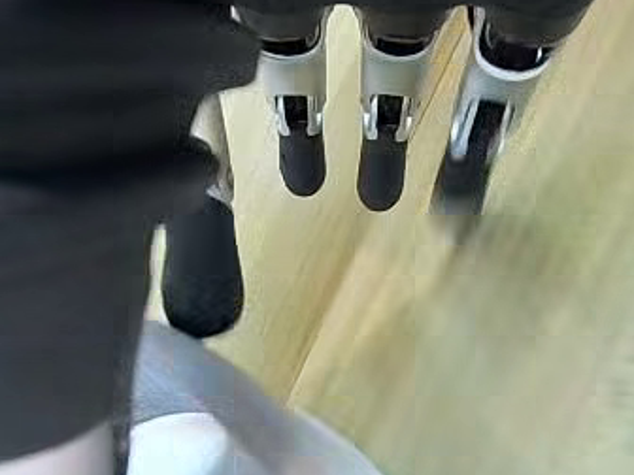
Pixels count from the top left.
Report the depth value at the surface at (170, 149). 5.6 centimetres
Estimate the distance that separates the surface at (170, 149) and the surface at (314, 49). 6.9 centimetres
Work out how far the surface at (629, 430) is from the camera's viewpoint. 9.1 centimetres
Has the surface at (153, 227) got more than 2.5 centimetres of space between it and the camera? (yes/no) yes
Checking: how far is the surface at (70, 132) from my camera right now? 4.6 centimetres
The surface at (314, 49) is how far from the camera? 11.6 centimetres
